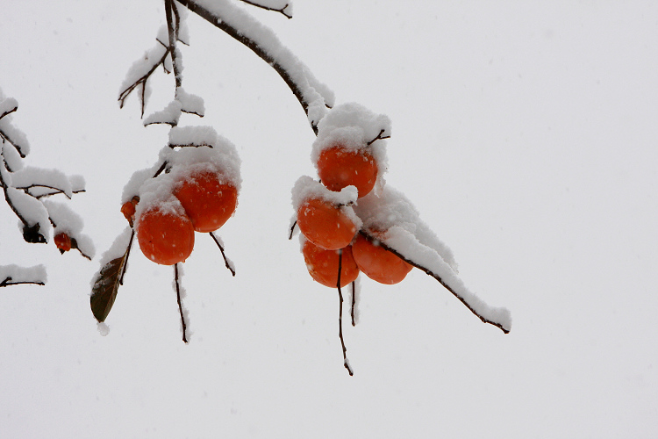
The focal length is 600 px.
For this image, determine the depth of the snow-covered persimmon at pixel (207,199).
689 mm.

How far away does the brown leaf at pixel (108,285) sit from the point where this was shot?
695 mm.

Depth reading at the cluster of persimmon at pixel (344,222)?
615 mm.

Tell me how far into the scene the surface at (311,212) sits, measured from the camera.
625 mm.

Please report the distance between the lens and the surface at (175,205).
671 mm.

Could you tell me how far apart the cluster of persimmon at pixel (344,222) and the snow-covered persimmon at pixel (207,199) really are?
174 mm.

